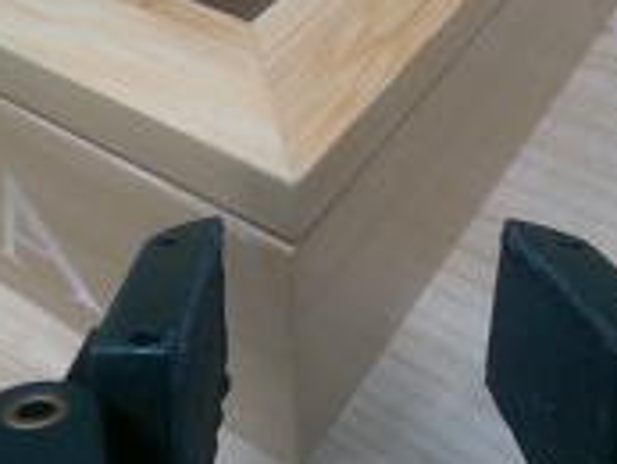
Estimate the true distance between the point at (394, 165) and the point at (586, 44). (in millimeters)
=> 153 millimeters or so.
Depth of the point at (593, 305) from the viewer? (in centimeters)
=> 7.9 centimeters, roughly.
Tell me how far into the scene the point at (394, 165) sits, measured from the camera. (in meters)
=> Around 0.116 meters.
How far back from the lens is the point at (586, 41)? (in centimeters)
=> 23.9 centimeters, roughly.
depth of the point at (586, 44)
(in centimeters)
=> I'd estimate 24.1 centimeters.
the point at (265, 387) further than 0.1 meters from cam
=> Yes.
